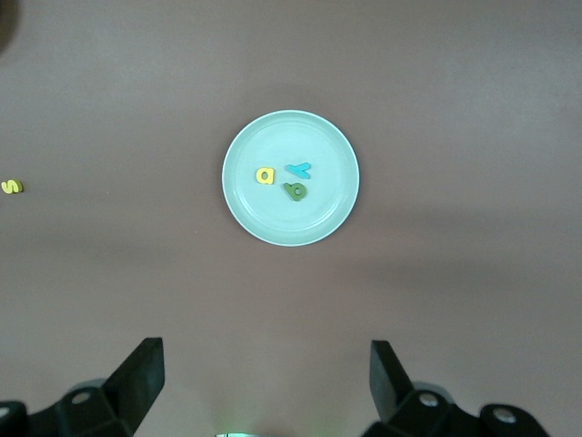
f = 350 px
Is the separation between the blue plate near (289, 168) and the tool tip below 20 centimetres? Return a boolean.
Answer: False
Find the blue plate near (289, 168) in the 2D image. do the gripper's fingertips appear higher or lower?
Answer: Lower
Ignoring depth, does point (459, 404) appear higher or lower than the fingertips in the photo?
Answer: Lower
